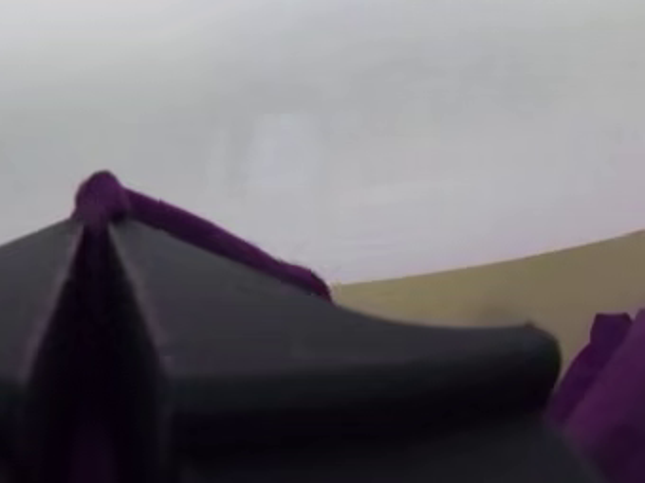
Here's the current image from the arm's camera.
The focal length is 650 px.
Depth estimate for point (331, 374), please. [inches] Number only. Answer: 1.8
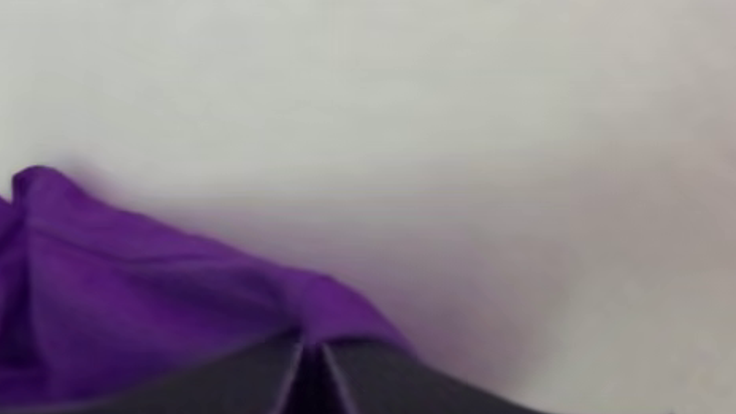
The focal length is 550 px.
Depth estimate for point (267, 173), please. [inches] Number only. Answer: 6.6
